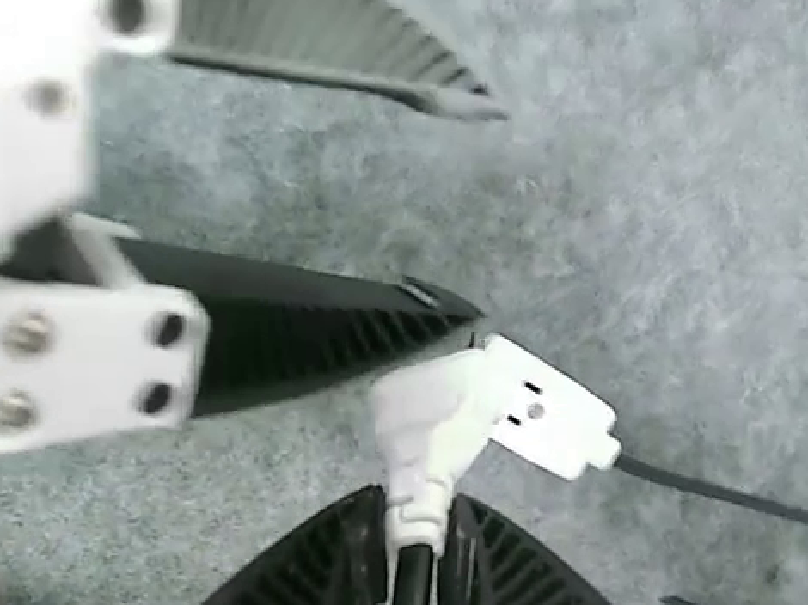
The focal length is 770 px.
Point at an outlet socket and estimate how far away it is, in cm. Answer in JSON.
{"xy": [557, 418], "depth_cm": 25.2}
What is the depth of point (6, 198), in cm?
7.9
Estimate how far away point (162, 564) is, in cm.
26.2
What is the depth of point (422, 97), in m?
0.122
